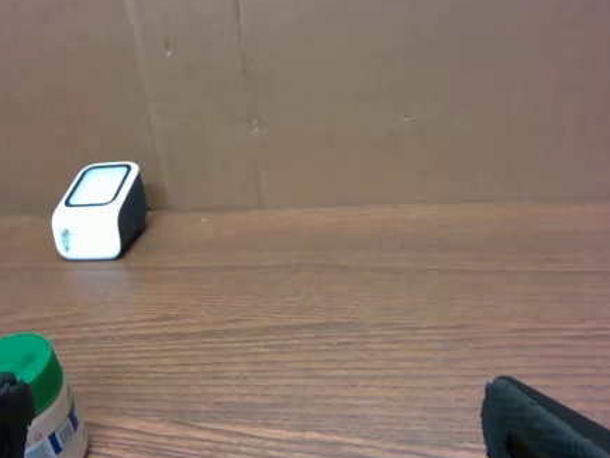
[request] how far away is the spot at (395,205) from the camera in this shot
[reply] The distance from the camera to the spot at (395,205) is 627mm.
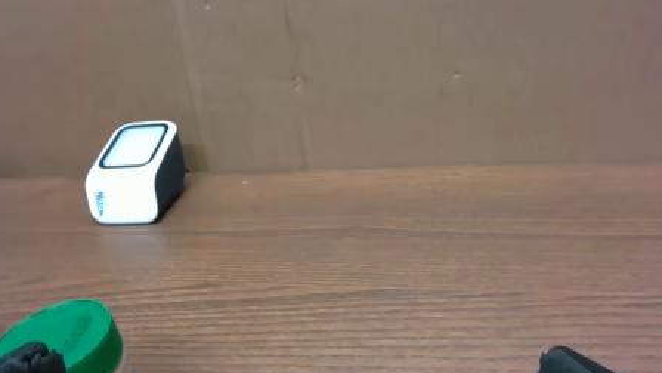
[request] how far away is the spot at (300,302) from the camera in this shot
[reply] The distance from the camera to the spot at (300,302) is 397mm.
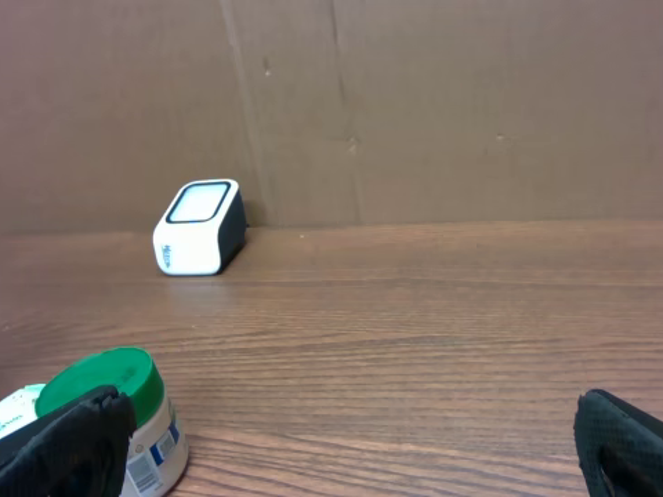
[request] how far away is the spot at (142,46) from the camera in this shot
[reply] The distance from the camera to the spot at (142,46) is 631mm.
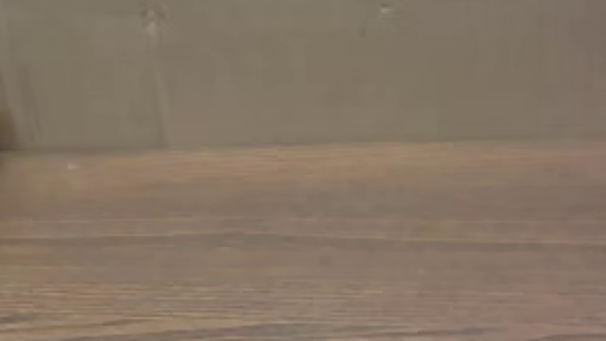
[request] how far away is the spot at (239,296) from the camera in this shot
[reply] The distance from the camera to the spot at (239,296) is 430mm.
